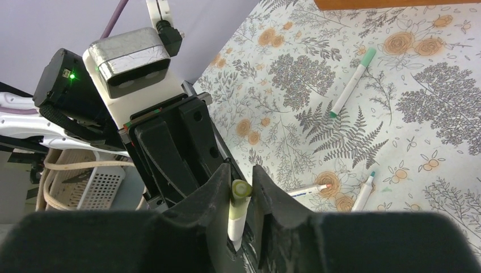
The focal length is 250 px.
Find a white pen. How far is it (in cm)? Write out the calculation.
Location: (346, 93)
Edges: (332, 116), (373, 48)
Apparent span = sqrt((373 - 332)^2 + (116 - 48)^2) = 79 px
Real span: about 12.3 cm
Depth = focal length * real span / apparent span = 250 * 12.3 / 79 = 38.9 cm
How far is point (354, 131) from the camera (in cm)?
36.9
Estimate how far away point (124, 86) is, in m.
0.163
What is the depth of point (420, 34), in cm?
35.1
